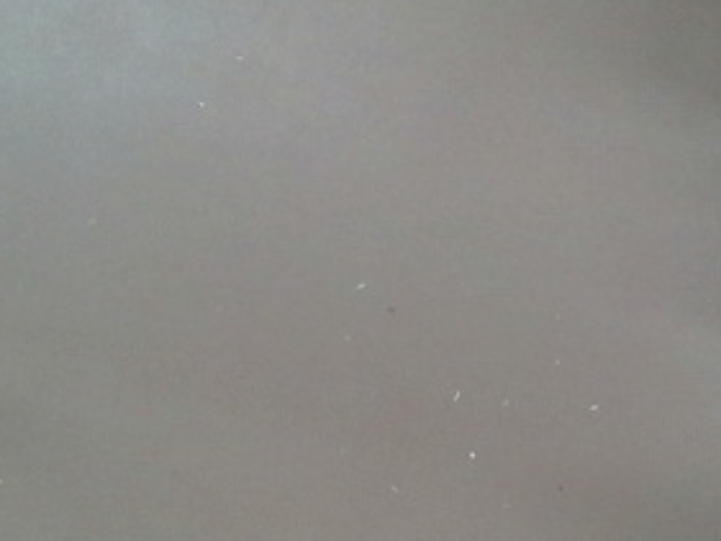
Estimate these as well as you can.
camera to the spot at (x=275, y=337) distance pls
No need to be exact.

Roughly 599 millimetres from the viewpoint.

Measure the straight-line distance from the spot at (x=486, y=196) to the spot at (x=275, y=337). No need to be exact.

Best guess: 151 millimetres.

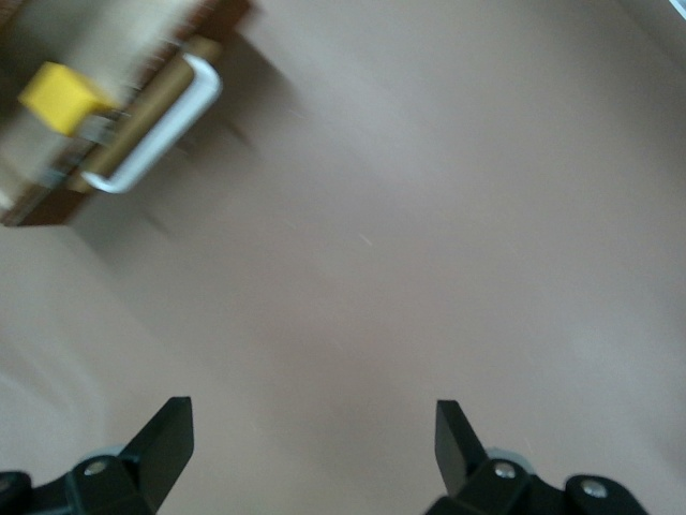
camera to the spot at (x=573, y=243) distance pls
No need to be exact.

Roughly 527 millimetres from the viewpoint.

Measure the straight-line distance from the spot at (x=114, y=456) to the spot at (x=573, y=243). No need to be exact.

Best guess: 551 millimetres.

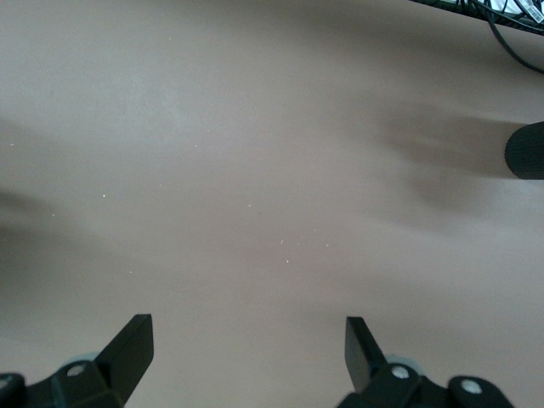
camera to the spot at (x=195, y=209) distance pls
No need to be exact.

Roughly 595 millimetres from the viewpoint.

Measure the straight-line distance from the spot at (x=359, y=163) to the spot at (x=233, y=240). No need to be exact.

Best guess: 263 millimetres.

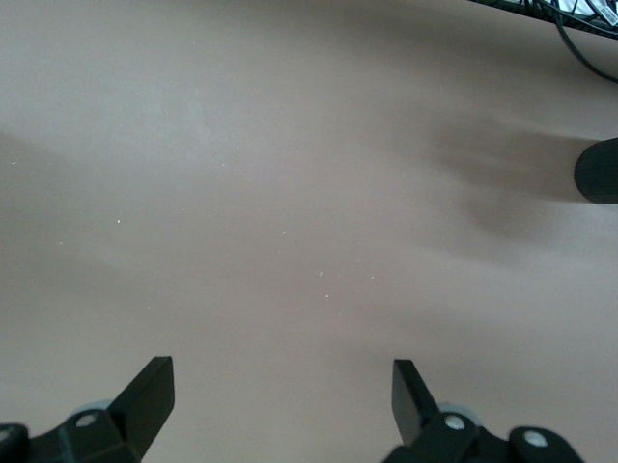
camera to the spot at (x=55, y=401) distance pls
No need to be exact.

Roughly 625 millimetres from the viewpoint.

Measure the straight-line distance from the spot at (x=15, y=216) to the spot at (x=164, y=212). No need to be exact.

Best guess: 248 millimetres.

